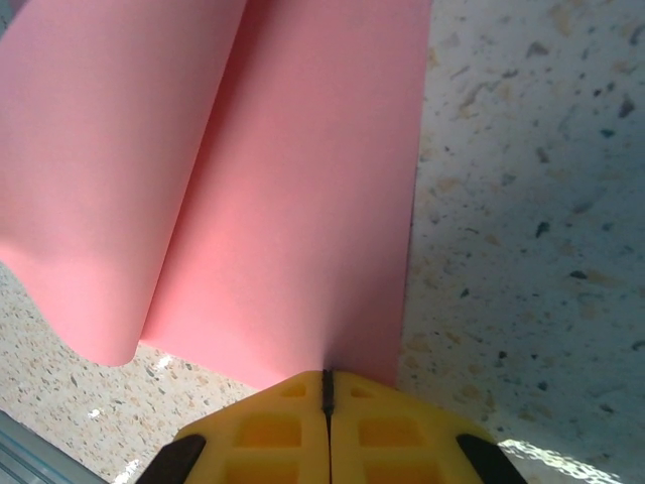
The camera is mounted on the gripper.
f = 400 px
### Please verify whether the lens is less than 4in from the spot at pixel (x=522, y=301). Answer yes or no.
Yes.

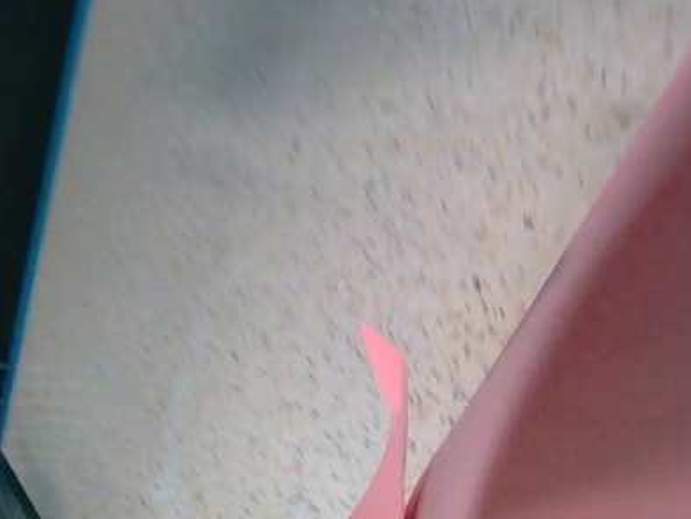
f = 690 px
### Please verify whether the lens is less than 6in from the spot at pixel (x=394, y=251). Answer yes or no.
No.

